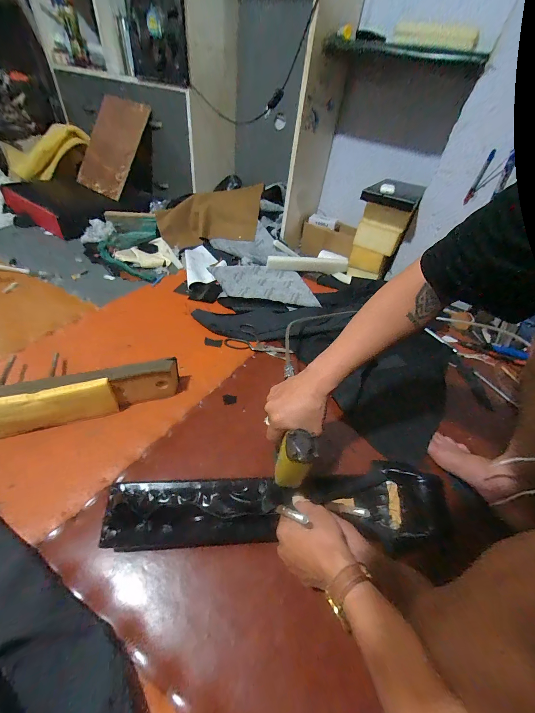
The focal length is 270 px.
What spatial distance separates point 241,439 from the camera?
1.852ft

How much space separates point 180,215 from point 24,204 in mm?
674

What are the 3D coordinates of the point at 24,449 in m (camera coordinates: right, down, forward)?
(-0.457, 0.175, 0.503)

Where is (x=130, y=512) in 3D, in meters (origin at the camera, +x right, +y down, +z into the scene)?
(-0.201, 0.230, 0.393)

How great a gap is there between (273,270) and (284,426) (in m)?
0.78

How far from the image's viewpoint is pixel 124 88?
120.9 cm

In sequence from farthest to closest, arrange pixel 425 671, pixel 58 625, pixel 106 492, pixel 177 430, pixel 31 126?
pixel 31 126, pixel 177 430, pixel 106 492, pixel 58 625, pixel 425 671

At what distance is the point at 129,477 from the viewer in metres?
0.49

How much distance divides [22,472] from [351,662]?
1.953 ft

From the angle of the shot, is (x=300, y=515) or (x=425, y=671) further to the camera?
(x=300, y=515)

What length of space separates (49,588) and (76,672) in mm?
111

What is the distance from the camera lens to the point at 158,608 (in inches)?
14.84

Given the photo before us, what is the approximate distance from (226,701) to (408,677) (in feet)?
0.88

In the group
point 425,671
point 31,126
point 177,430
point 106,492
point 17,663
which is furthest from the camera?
point 31,126

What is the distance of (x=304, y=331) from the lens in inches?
32.19

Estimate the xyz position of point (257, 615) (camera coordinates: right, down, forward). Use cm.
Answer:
(-1.4, 36.5, 37.7)

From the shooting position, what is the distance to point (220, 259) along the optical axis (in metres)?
1.09

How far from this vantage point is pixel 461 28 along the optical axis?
2.353ft

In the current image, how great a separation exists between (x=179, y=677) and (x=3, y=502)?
0.38m

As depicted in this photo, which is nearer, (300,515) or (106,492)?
(300,515)

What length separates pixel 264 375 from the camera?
27.81 inches

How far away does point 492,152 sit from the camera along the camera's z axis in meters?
0.77

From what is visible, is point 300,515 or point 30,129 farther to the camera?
point 30,129
